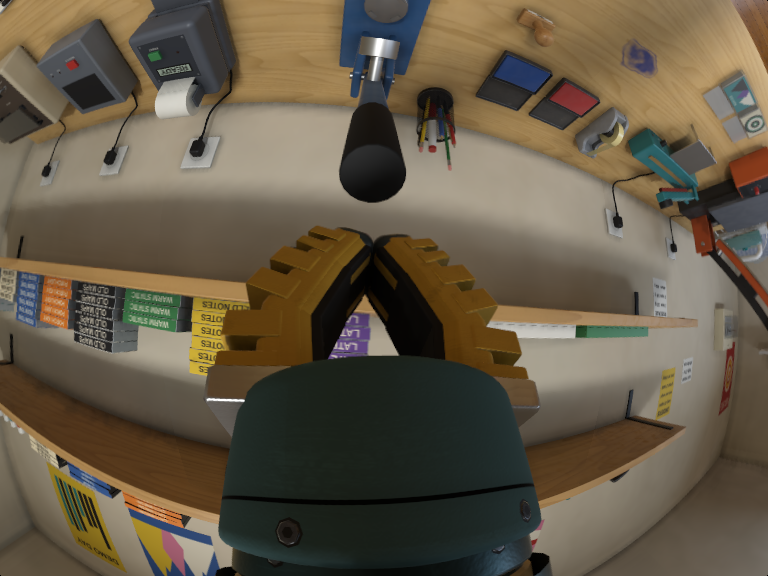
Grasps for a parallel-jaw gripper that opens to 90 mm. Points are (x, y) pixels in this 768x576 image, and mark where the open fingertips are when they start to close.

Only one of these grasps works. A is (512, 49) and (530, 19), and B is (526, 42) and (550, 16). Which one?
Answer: B

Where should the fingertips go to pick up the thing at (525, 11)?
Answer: [[530, 44], [552, 17]]

